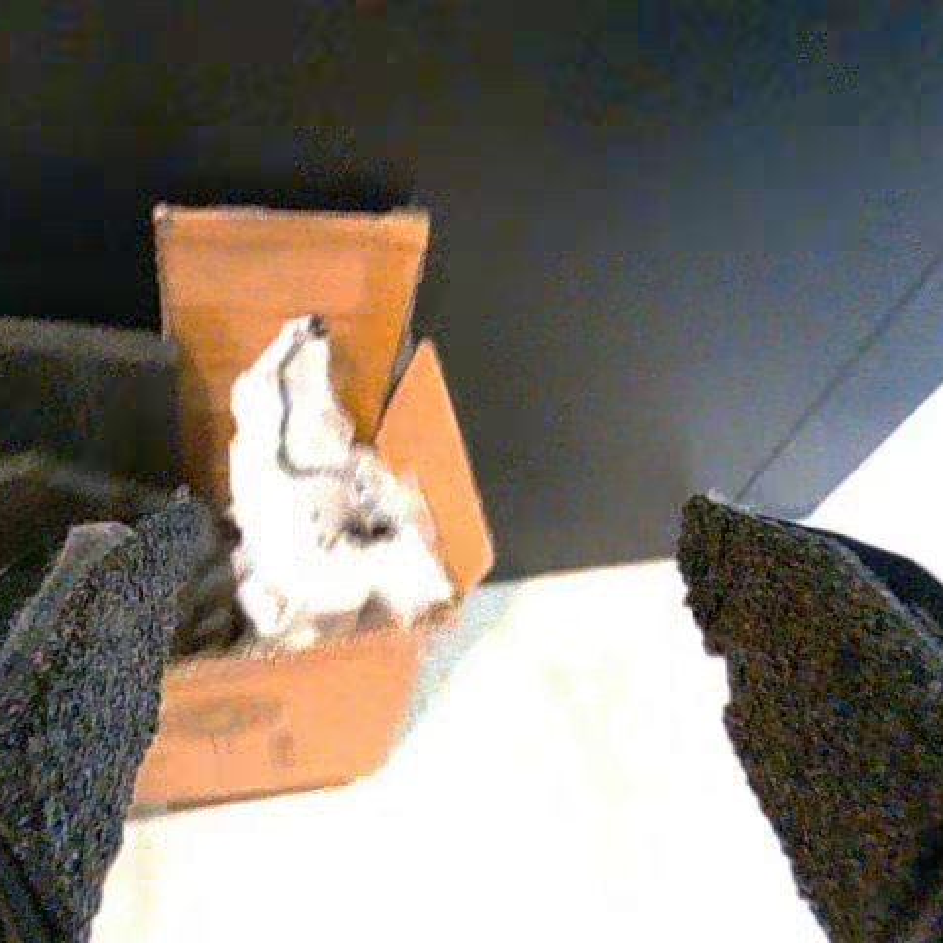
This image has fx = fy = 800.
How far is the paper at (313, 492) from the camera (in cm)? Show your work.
Actual size ≈ 16.4 cm
Edge pixels: (269, 342), (351, 617)
Size in the image = √((351 − 269)² + (617 − 342)²) = 287 px
Depth = focal length × actual size / size in the image = 800 × 16.4 / 287 = 45.7 cm
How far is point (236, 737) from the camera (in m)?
0.528
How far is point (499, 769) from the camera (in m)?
0.729
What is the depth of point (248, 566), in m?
0.467
